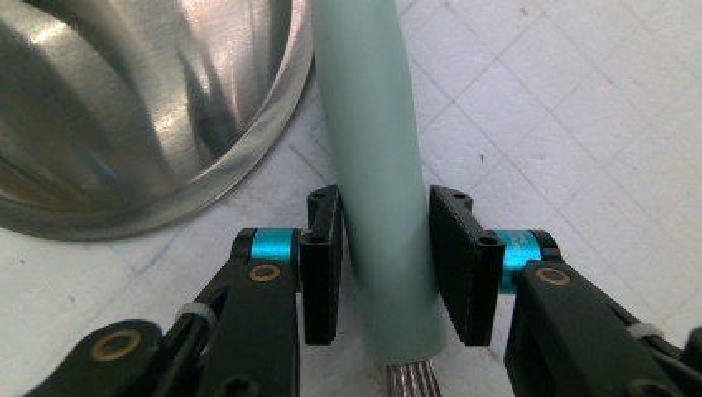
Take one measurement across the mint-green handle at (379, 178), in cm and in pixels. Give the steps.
Actual span: about 1.9 cm
Edge pixels: (340, 184), (419, 173)
Apparent span = sqrt((419 - 340)^2 + (184 - 173)^2) = 80 px
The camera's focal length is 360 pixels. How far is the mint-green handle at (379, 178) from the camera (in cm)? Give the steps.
Distance from the camera = focal length * actual span / apparent span = 360 * 1.9 / 80 = 8.6 cm
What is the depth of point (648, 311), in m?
0.11
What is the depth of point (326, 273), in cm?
7.0
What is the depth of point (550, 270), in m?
0.07
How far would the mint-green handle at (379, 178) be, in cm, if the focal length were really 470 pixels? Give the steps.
Distance from the camera = focal length * actual span / apparent span = 470 * 1.9 / 80 = 11.2 cm
